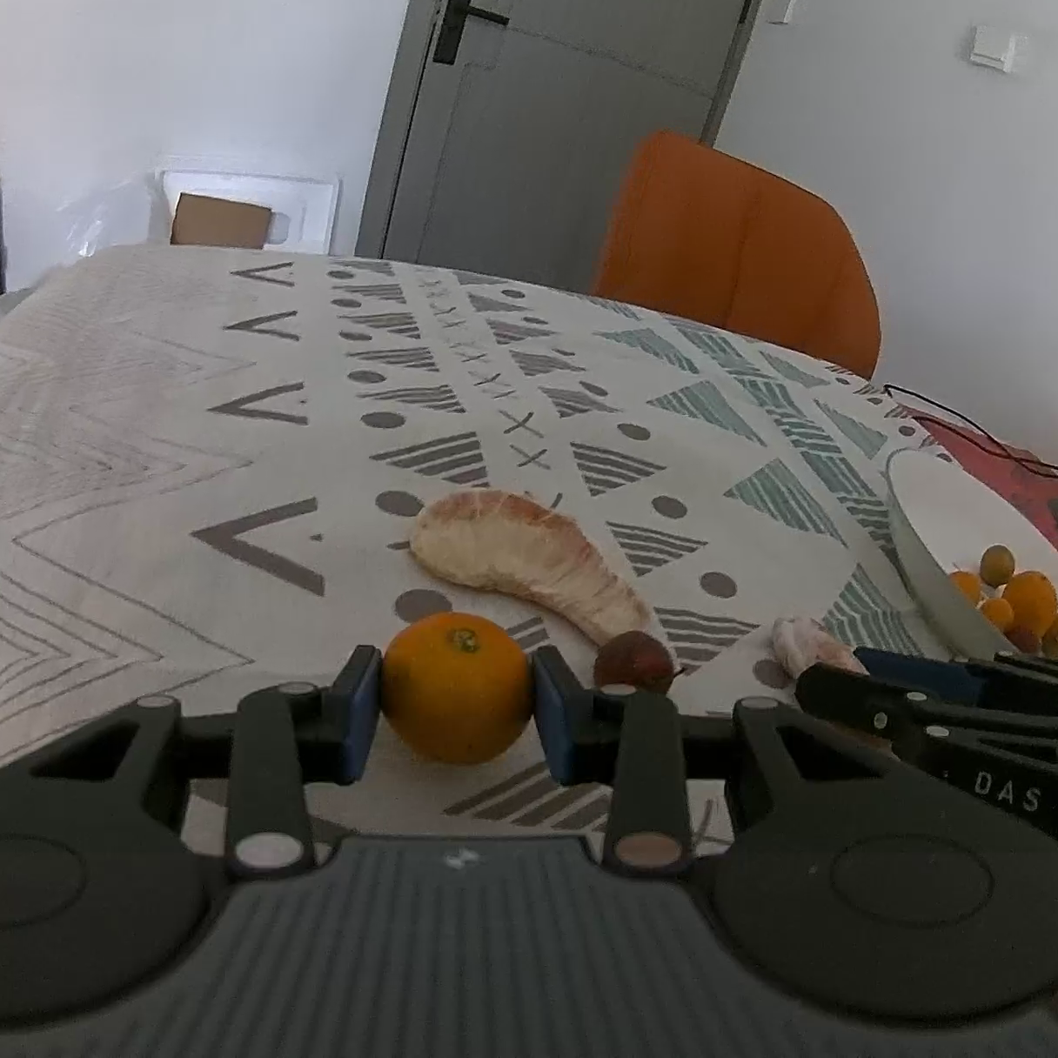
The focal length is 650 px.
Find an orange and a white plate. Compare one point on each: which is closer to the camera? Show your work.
Orange: at (454, 682), depth ≈ 13.6 cm
White plate: at (947, 513), depth ≈ 33.6 cm
Comparison: 13.6 < 33.6
Closer to the camera: orange
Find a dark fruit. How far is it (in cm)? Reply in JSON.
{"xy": [632, 659], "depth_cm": 18.7}
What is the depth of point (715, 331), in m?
0.52
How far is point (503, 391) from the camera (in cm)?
32.0
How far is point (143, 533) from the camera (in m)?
0.20
